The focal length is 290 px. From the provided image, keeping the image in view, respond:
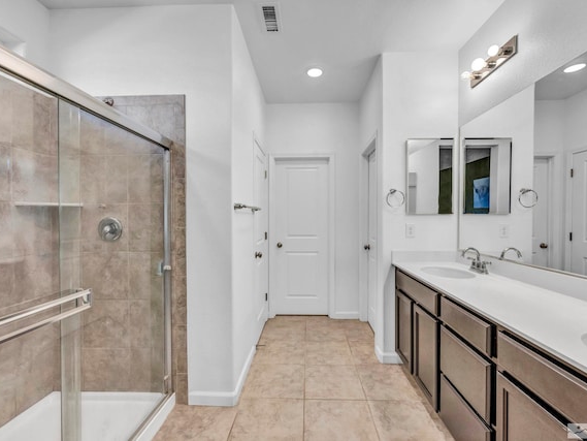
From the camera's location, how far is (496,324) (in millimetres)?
1170

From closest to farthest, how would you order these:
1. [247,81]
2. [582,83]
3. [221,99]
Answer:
[582,83], [221,99], [247,81]

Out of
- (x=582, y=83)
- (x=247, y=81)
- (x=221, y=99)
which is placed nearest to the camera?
(x=582, y=83)

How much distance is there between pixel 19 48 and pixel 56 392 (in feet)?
6.75

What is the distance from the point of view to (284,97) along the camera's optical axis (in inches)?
132

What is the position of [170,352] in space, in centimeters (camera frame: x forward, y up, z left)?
(195, -89, 83)

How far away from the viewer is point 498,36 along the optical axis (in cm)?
197

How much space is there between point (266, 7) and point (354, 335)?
3.03 metres

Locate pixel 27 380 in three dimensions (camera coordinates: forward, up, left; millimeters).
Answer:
(1523, -835, 1387)

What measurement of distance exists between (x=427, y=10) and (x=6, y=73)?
2.33m

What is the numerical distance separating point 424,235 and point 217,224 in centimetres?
174

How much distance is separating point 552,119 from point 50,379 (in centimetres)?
291

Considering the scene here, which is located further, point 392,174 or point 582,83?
point 392,174

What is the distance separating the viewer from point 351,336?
10.0 feet

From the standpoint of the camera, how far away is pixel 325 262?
363cm

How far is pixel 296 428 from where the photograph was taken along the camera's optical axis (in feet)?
5.70

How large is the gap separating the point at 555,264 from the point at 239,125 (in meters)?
2.17

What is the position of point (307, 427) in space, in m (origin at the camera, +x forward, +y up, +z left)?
(1.74, -1.26, -0.09)

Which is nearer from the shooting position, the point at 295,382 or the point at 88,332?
the point at 88,332

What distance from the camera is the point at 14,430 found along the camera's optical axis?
1.48 metres

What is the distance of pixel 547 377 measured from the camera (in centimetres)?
91

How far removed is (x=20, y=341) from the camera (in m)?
1.50
